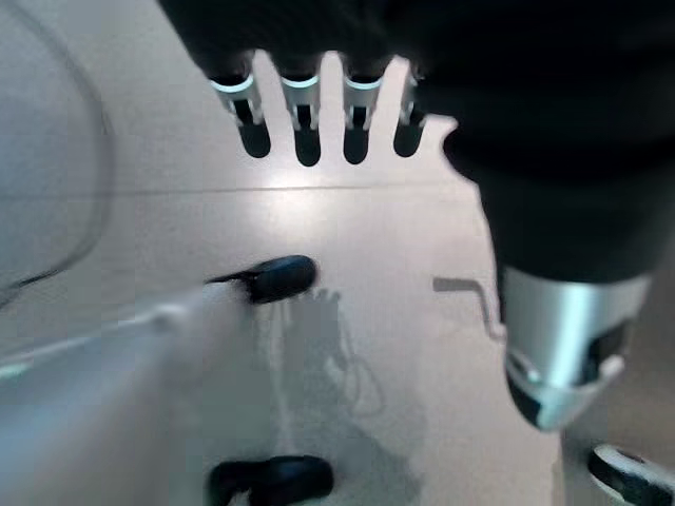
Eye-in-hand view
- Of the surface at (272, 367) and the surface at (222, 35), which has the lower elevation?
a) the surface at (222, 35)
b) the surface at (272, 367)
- b)
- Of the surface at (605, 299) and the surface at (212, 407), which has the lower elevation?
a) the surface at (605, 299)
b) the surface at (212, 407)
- b)
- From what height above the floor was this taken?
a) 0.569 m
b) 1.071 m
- a)
